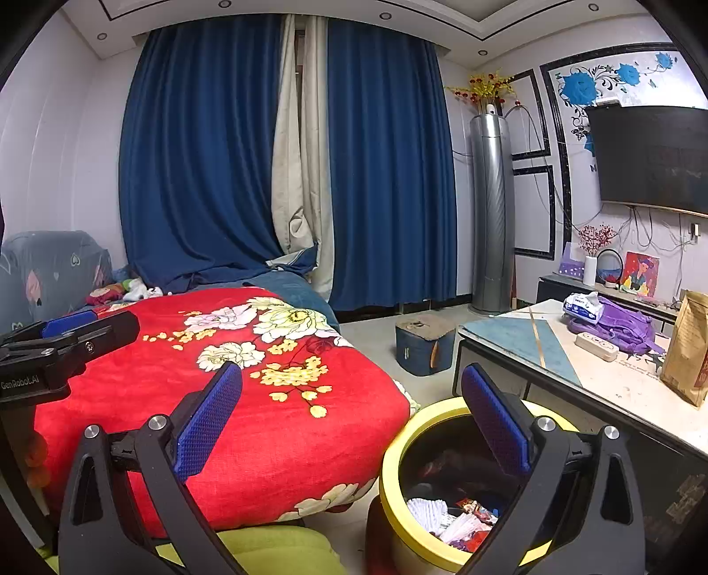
Depth ordering question: the dark blue box at (x=423, y=350) in front of the yellow-rimmed trash bin at (x=398, y=447) relative to the camera? Return a boolean. false
Which sits in front relative to the camera, the spot at pixel (x=189, y=85) or the low table at (x=522, y=341)? the low table at (x=522, y=341)
I'd like the distance from the camera to the spot at pixel (x=290, y=157). 1.65 m
Tell me the distance between the camera and the spot at pixel (x=241, y=78). 1.42 m
Is the spot at pixel (x=529, y=149) at less than 3 m from the camera? Return a boolean. true
Depth reading at the spot at pixel (x=446, y=222)? 2.15 m
